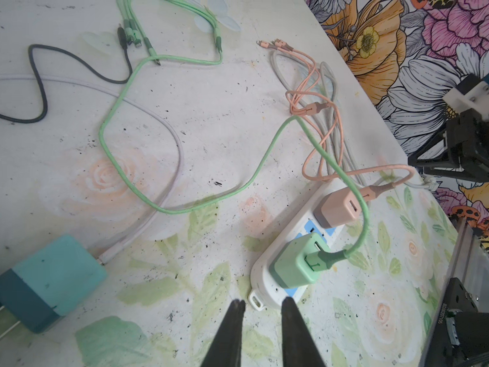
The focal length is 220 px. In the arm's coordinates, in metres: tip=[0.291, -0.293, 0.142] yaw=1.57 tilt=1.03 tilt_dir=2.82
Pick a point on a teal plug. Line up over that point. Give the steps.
Teal plug: at (51, 280)
Spot straight below the gripper: (194, 314)
Gap right in the image ≈ -0.100 m
Gap up in the image ≈ 0.019 m
Image right, in the arm's axes = (cos(yaw), sin(yaw)) = (cos(1.57), sin(1.57)) = (0.001, 1.000)
Image up, in the arm's axes = (-sin(yaw), cos(yaw)) = (-1.000, 0.001)
Move = gap right · image right + gap up · image up = -0.100 · (0.001, 1.000) + 0.019 · (-1.000, 0.001) = (-0.019, -0.100) m
Goal = tip + move = (0.291, -0.293) + (-0.019, -0.100) = (0.272, -0.393) m
Distance to move = √((-0.019)² + (-0.100)²) = 0.102 m
Already lined up (within 0.02 m)? 0.102 ≥ 0.02, so no
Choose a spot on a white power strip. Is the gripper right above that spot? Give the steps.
White power strip: at (263, 280)
Spot straight below the gripper: (194, 314)
Gap right in the image ≈ 0.055 m
Gap up in the image ≈ 0.026 m
Image right, in the arm's axes = (cos(yaw), sin(yaw)) = (cos(1.57), sin(1.57)) = (0.001, 1.000)
Image up, in the arm's axes = (-sin(yaw), cos(yaw)) = (-1.000, 0.001)
Move = gap right · image right + gap up · image up = 0.055 · (0.001, 1.000) + 0.026 · (-1.000, 0.001) = (-0.026, 0.055) m
Goal = tip + move = (0.291, -0.293) + (-0.026, 0.055) = (0.265, -0.238) m
Distance to move = √((-0.026)² + 0.055²) = 0.061 m
Lined up (within 0.02 m)? 0.061 ≥ 0.02, so no
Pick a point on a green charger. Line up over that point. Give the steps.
Green charger: at (293, 263)
Spot straight below the gripper: (194, 314)
Gap right in the image ≈ 0.060 m
Gap up in the image ≈ 0.034 m
Image right, in the arm's axes = (cos(yaw), sin(yaw)) = (cos(1.57), sin(1.57)) = (0.001, 1.000)
Image up, in the arm's axes = (-sin(yaw), cos(yaw)) = (-1.000, 0.001)
Move = gap right · image right + gap up · image up = 0.060 · (0.001, 1.000) + 0.034 · (-1.000, 0.001) = (-0.034, 0.060) m
Goal = tip + move = (0.291, -0.293) + (-0.034, 0.060) = (0.257, -0.233) m
Distance to move = √((-0.034)² + 0.060²) = 0.069 m
Already lined up (within 0.02 m)? 0.069 ≥ 0.02, so no
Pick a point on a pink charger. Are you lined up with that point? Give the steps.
Pink charger: at (338, 209)
Spot straight below the gripper: (194, 314)
Gap right in the image ≈ 0.126 m
Gap up in the image ≈ 0.092 m
Image right, in the arm's axes = (cos(yaw), sin(yaw)) = (cos(1.57), sin(1.57)) = (0.001, 1.000)
Image up, in the arm's axes = (-sin(yaw), cos(yaw)) = (-1.000, 0.001)
Move = gap right · image right + gap up · image up = 0.126 · (0.001, 1.000) + 0.092 · (-1.000, 0.001) = (-0.092, 0.126) m
Goal = tip + move = (0.291, -0.293) + (-0.092, 0.126) = (0.199, -0.167) m
Distance to move = √((-0.092)² + 0.126²) = 0.156 m
Lined up (within 0.02 m)? 0.156 ≥ 0.02, so no
